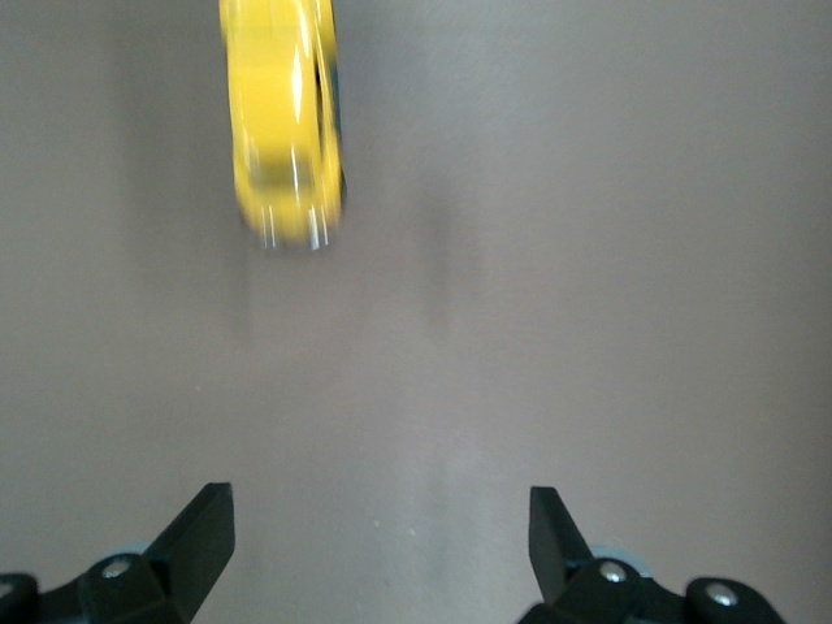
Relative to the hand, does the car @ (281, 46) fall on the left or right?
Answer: Left
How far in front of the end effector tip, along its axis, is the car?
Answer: 1.5 centimeters
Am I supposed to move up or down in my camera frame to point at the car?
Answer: Up
